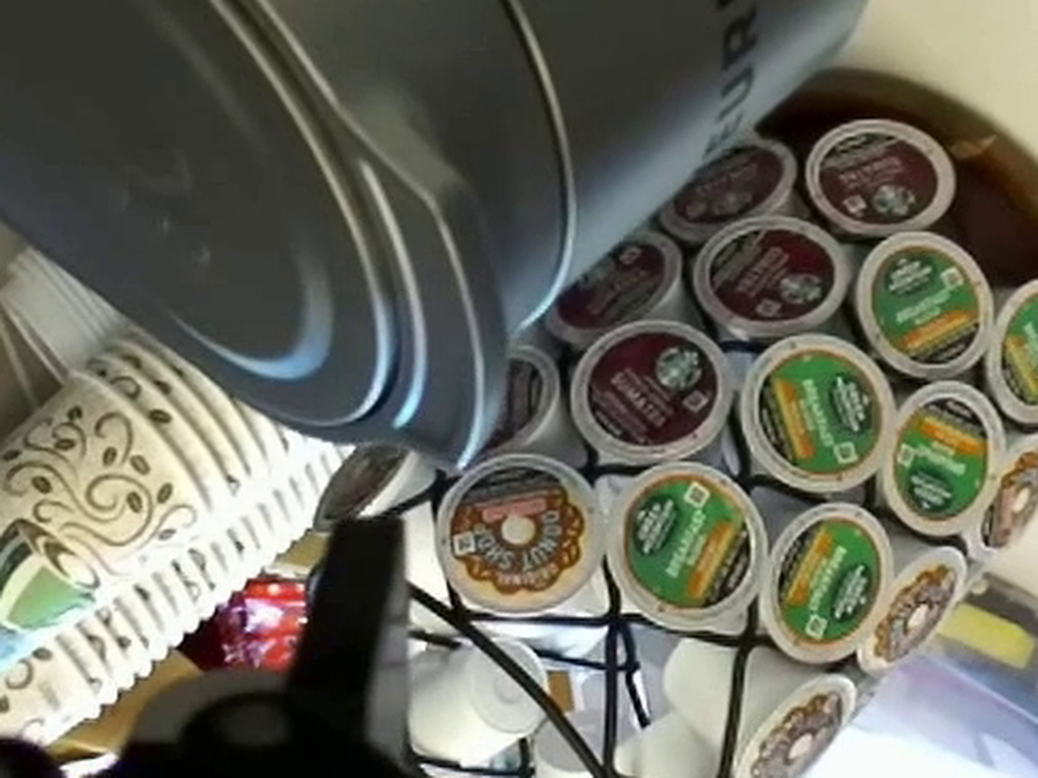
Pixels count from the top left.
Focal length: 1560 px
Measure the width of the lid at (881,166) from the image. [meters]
0.052
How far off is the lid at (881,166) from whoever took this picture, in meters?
0.547
